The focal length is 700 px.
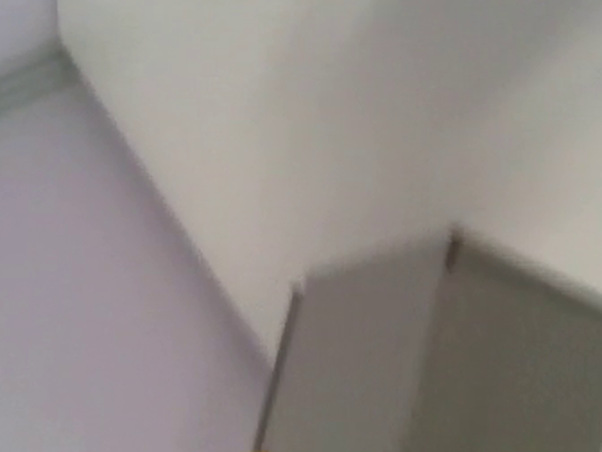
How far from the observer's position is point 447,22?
29.1cm

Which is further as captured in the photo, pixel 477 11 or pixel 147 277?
pixel 147 277

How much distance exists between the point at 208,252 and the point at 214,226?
2.93 inches

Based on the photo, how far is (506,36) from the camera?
267mm

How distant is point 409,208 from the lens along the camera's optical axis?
15.26 inches

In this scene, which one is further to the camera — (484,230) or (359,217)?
(359,217)

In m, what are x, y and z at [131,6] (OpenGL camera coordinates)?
(-0.132, 0.172, -0.578)

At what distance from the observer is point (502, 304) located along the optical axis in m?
0.130

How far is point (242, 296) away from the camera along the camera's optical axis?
77.4cm

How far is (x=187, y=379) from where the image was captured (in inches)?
31.69

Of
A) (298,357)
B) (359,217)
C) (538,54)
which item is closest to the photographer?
(298,357)

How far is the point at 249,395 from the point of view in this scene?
0.824 meters

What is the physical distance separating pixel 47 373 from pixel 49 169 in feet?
0.739

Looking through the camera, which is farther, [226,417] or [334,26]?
[226,417]

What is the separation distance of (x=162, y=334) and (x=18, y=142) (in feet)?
0.860

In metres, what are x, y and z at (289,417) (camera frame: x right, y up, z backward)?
(-0.003, -0.059, -0.211)

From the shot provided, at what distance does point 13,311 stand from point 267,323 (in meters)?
0.272

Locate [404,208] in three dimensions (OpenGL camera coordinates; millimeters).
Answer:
(58, 9, -391)

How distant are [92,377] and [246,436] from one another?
188mm

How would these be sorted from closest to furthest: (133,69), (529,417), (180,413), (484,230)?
1. (529,417)
2. (484,230)
3. (133,69)
4. (180,413)

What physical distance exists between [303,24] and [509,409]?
293 mm

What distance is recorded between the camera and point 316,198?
1.584 feet

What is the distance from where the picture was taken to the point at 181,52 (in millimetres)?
543
